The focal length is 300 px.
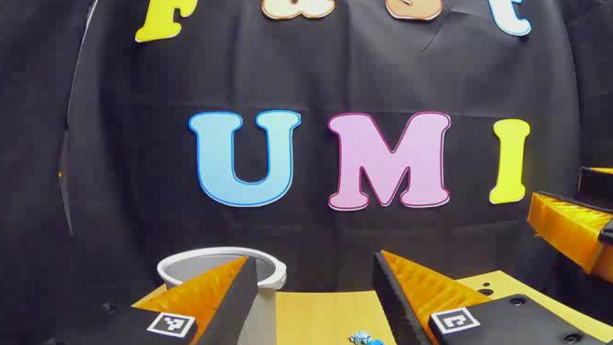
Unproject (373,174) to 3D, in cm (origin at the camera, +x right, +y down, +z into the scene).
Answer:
(15.8, 0.9, 69.9)

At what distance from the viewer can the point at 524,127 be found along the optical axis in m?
0.671

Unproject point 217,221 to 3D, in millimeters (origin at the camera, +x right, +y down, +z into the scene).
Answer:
(-226, 148, 735)

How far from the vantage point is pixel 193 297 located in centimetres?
9.7

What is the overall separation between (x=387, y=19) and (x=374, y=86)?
211mm

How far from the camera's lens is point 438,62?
653mm

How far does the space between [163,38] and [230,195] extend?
1.703 ft

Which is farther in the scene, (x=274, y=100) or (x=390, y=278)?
(x=274, y=100)

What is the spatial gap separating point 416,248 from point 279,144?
0.470m

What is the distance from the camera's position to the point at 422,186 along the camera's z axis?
2.296 feet

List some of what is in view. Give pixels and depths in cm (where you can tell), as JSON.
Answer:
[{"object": "garbage bin", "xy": [263, 311]}, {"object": "blue trash", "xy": [372, 344], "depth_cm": 51.2}]

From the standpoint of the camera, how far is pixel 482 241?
72.5cm

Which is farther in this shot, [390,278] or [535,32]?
[535,32]

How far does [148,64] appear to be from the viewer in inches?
27.16

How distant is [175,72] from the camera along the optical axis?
27.14 inches

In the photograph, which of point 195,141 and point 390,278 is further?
point 195,141

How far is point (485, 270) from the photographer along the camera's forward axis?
73.7 centimetres

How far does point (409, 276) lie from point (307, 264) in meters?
0.674
